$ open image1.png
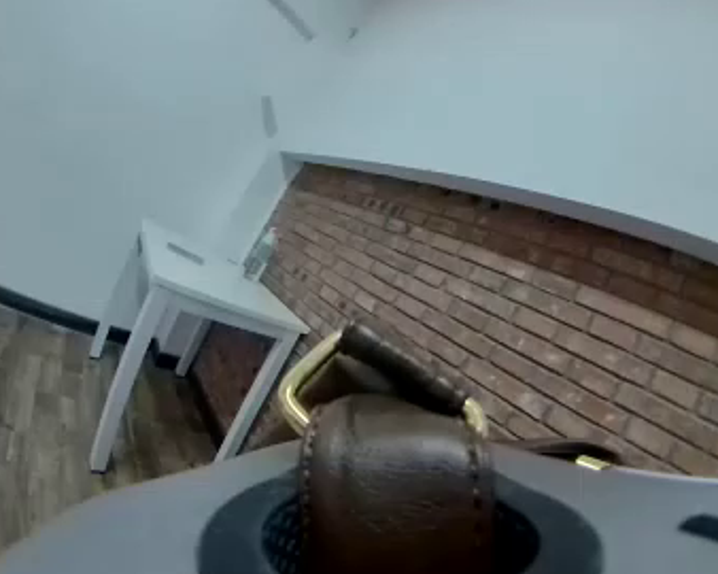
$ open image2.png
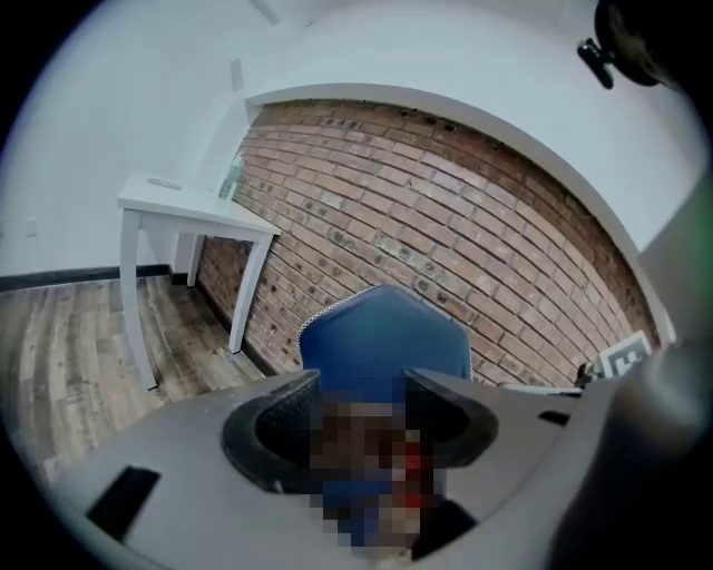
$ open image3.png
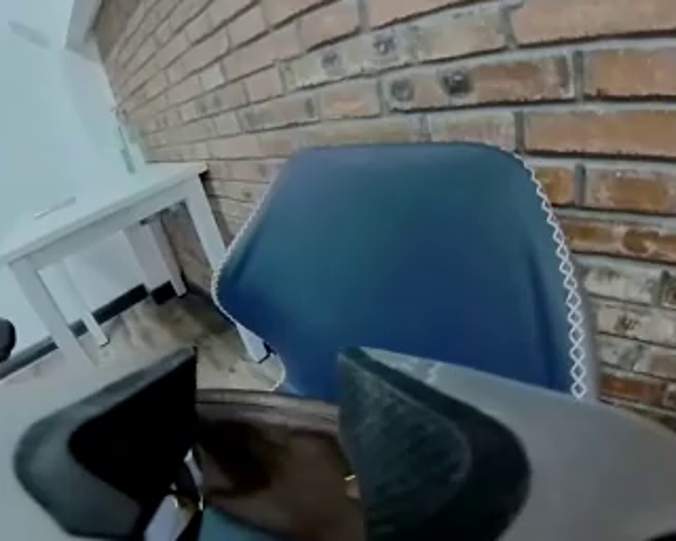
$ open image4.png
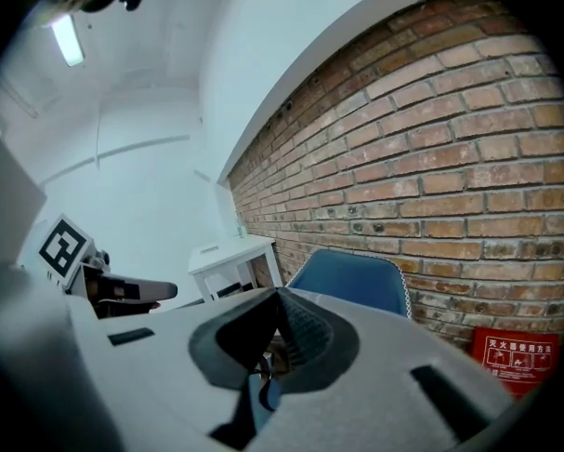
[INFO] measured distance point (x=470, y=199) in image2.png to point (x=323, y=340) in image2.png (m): 0.6
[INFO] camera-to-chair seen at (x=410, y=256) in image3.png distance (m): 0.3
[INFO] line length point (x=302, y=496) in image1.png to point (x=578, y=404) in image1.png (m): 0.8
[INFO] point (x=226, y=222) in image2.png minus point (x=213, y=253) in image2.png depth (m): -0.5
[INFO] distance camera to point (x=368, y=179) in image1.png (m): 1.3
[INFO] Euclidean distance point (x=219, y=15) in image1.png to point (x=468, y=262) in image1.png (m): 1.7
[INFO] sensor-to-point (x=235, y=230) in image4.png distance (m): 1.6
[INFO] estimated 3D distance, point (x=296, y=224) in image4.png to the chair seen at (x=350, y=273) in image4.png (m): 0.4
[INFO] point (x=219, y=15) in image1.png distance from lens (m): 1.3
